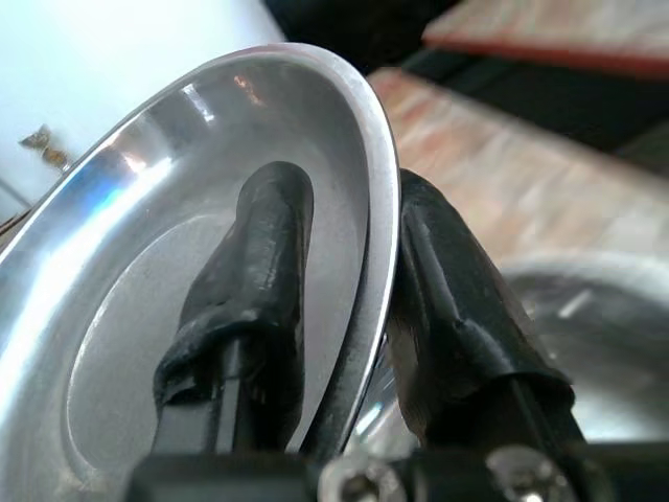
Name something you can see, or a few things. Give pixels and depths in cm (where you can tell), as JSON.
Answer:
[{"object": "plate", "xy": [127, 261], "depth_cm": 19.5}, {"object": "small steel bowl", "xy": [595, 345]}]

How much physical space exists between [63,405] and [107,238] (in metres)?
0.07

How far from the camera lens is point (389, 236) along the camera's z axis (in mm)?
68

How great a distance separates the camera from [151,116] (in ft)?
0.61

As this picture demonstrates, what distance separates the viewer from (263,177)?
8.5cm

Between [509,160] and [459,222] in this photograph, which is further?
[509,160]

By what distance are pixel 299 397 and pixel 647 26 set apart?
387mm

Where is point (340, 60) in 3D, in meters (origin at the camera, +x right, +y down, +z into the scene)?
(0.002, -0.052, 0.118)

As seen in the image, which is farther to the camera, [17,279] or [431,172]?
[431,172]

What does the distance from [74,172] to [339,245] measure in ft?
0.50

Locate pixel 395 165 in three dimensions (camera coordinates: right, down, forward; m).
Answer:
(0.012, -0.015, 0.080)

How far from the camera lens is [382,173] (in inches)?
3.13

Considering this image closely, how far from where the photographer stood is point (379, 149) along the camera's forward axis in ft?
0.28

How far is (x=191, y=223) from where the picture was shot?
18.2cm

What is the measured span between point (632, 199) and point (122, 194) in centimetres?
24.8

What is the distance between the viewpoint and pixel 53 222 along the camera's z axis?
0.645 feet

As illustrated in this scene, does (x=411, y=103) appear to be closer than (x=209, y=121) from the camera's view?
No

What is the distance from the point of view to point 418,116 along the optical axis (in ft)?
1.53
